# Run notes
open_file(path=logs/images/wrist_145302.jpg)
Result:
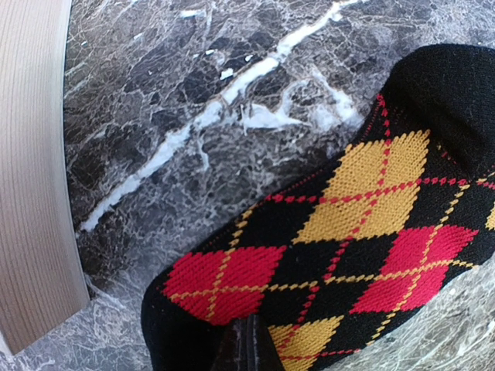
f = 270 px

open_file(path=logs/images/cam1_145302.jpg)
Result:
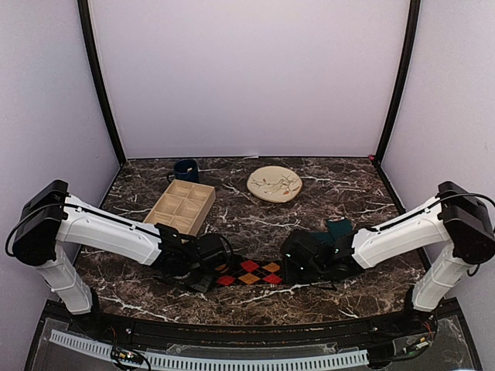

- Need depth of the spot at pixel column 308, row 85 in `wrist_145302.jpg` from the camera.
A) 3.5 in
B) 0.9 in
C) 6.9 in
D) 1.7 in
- A) 3.5 in
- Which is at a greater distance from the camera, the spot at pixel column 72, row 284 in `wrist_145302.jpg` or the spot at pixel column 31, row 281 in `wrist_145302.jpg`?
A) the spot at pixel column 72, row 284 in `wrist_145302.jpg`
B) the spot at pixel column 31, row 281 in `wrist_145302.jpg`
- A) the spot at pixel column 72, row 284 in `wrist_145302.jpg`
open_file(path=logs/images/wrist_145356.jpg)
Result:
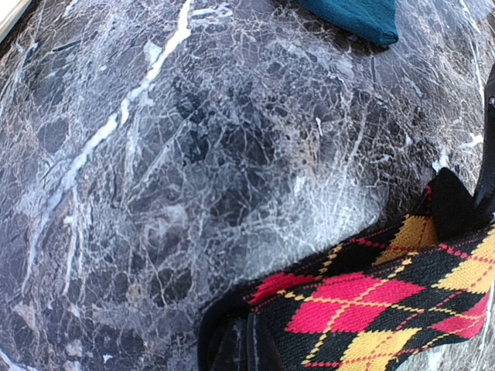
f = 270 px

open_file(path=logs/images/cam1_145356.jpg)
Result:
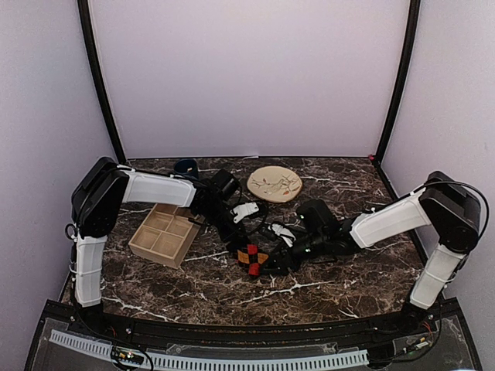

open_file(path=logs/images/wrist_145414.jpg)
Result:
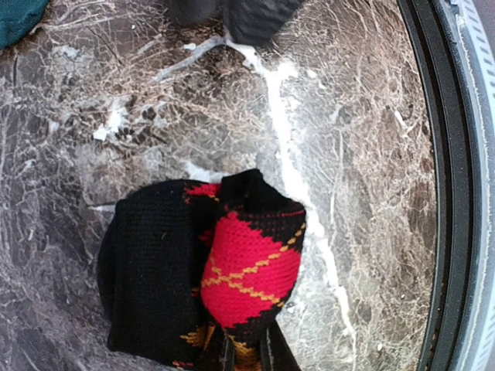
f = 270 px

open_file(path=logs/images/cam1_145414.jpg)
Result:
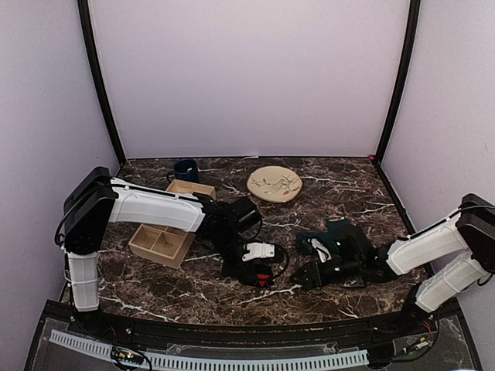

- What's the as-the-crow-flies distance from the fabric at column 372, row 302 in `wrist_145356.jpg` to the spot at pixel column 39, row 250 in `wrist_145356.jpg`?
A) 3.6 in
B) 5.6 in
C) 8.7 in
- B) 5.6 in
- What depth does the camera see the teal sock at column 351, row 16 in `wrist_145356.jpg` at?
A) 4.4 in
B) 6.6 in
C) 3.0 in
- A) 4.4 in
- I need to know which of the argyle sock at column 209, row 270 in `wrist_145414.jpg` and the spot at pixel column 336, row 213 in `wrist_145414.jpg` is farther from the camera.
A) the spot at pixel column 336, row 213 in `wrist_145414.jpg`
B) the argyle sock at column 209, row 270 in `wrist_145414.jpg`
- A) the spot at pixel column 336, row 213 in `wrist_145414.jpg`
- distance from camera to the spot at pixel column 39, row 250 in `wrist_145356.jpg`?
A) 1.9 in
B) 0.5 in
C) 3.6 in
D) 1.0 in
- C) 3.6 in
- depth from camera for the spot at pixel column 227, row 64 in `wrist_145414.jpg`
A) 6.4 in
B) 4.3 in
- B) 4.3 in
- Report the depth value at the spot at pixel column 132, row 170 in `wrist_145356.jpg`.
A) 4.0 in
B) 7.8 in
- A) 4.0 in
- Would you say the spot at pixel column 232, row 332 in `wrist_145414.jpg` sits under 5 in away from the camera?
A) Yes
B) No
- A) Yes
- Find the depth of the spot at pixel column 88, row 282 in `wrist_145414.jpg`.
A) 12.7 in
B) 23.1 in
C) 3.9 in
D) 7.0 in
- C) 3.9 in
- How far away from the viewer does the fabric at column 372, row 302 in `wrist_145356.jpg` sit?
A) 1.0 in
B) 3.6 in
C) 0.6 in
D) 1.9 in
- B) 3.6 in
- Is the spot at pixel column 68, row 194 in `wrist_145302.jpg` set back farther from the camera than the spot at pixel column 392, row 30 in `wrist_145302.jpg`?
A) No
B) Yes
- B) Yes
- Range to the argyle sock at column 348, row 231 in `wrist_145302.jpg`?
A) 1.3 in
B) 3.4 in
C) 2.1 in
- B) 3.4 in
